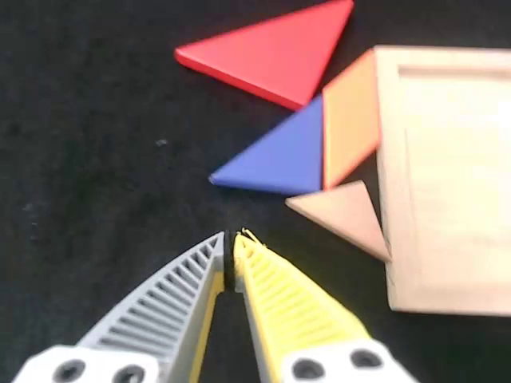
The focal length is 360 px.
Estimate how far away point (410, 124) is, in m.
0.17
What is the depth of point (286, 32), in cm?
17.9
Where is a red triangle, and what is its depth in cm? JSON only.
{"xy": [275, 52], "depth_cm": 17.5}
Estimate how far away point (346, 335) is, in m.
0.08
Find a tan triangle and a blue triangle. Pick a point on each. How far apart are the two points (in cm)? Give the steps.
Tan triangle: at (343, 218), depth ≈ 15.3 cm
Blue triangle: at (279, 159), depth ≈ 15.9 cm
Offset across the image ≈ 3.6 cm
Depth offset = 15.9 - 15.3 = 0.6 cm
Total distance = √(offset across the image² + depth offset²) = √(3.6² + 0.6²) = 3.6 cm
